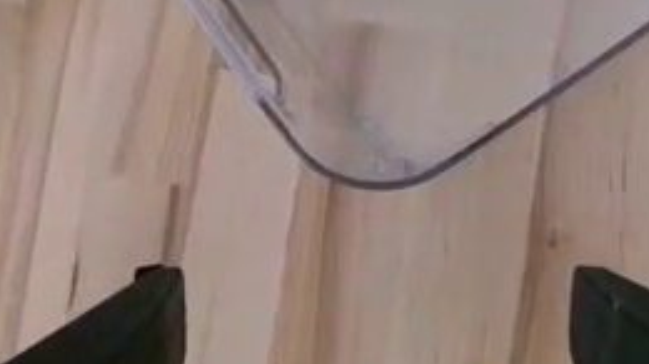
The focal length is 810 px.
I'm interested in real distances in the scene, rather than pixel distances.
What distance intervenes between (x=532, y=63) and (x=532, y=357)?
11.2 cm

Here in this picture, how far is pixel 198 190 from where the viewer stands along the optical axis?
0.338 meters

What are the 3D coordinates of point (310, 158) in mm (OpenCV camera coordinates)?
(-6, -10, 329)

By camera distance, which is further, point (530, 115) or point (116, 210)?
point (116, 210)

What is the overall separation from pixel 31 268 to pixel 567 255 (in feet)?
0.737

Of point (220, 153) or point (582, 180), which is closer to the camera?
point (582, 180)

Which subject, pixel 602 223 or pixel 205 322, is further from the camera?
pixel 205 322

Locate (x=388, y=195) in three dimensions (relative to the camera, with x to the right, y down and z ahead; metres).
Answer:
(0.025, 0.005, 0.322)

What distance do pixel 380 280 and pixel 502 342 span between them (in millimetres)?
52

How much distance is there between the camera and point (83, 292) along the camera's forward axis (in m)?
0.345

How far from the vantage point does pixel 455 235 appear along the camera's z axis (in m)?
0.315

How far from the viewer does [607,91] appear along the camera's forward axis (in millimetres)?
307

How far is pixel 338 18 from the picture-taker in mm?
331

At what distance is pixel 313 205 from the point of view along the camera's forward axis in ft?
1.075

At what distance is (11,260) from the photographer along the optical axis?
353mm

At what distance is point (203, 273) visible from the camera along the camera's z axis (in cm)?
33.5

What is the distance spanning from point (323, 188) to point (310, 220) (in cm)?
1.4

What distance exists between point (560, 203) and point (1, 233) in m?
0.238

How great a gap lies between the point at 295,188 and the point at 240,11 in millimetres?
79

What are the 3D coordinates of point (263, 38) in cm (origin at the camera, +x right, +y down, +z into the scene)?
(-2.6, -6.0, 33.7)

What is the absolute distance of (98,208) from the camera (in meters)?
0.347
